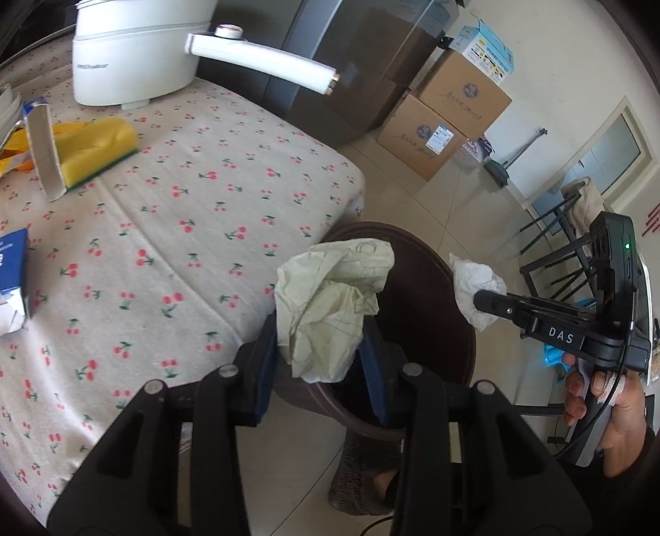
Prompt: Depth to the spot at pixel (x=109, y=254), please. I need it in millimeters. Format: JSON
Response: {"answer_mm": 140}

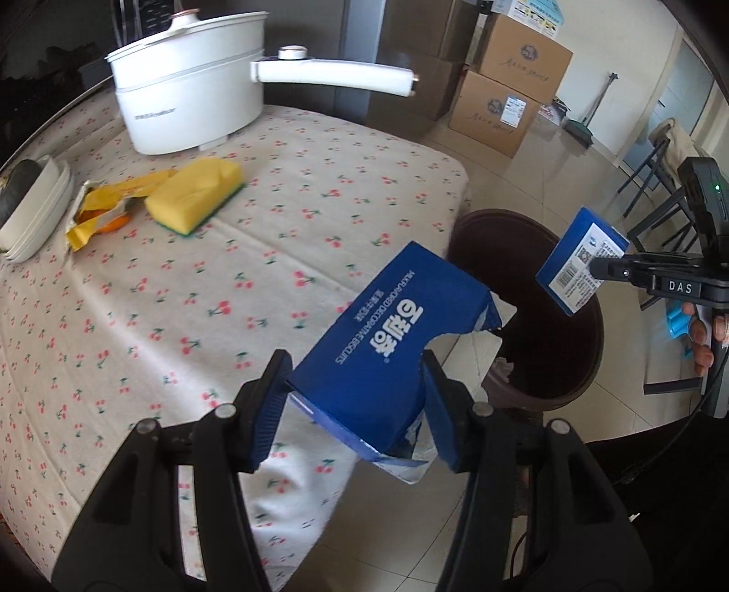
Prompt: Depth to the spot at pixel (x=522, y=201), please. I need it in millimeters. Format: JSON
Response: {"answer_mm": 833}

